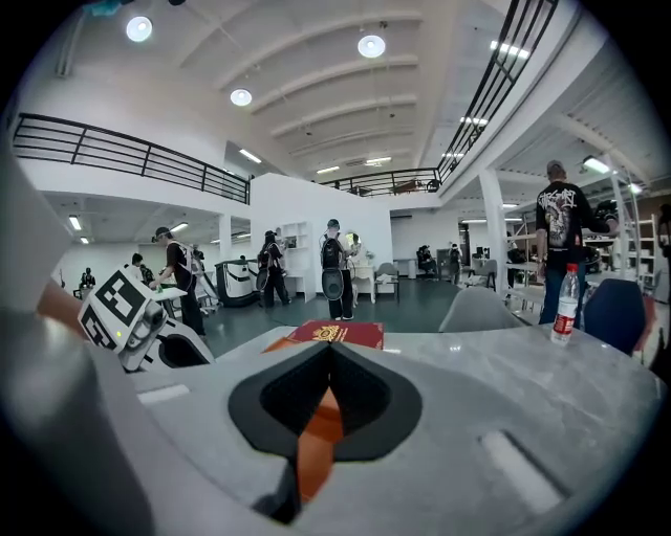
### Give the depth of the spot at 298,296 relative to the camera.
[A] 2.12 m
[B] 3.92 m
[B]

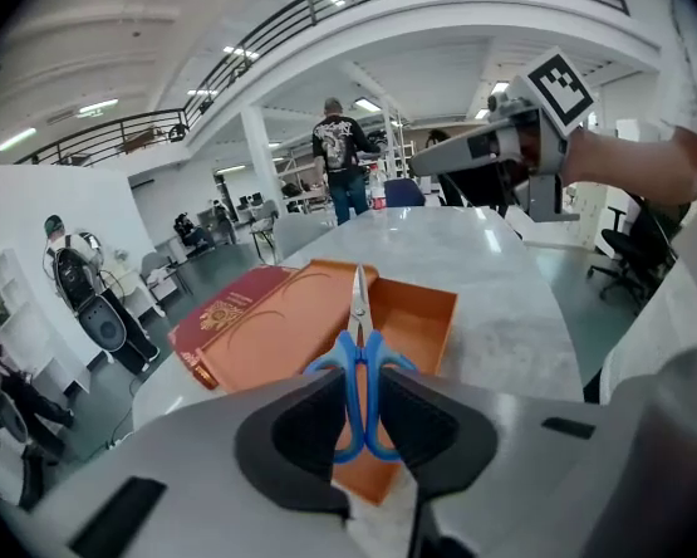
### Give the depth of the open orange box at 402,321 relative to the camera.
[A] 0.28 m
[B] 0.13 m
[A]

